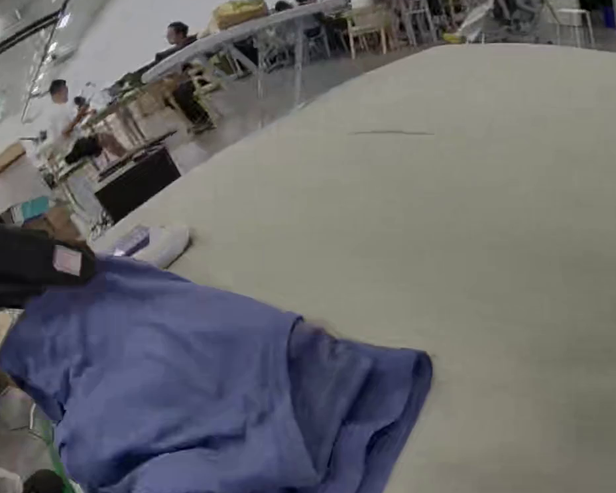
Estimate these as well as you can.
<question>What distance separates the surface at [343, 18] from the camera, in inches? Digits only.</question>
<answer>190.5</answer>
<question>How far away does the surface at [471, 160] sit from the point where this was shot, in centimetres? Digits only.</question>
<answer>41.2</answer>
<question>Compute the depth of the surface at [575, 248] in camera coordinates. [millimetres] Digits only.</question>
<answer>252</answer>
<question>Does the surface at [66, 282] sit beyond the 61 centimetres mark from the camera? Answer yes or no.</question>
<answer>No.</answer>
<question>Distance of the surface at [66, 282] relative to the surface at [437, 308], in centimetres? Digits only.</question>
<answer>28.5</answer>
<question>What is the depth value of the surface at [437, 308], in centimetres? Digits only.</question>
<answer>25.0</answer>
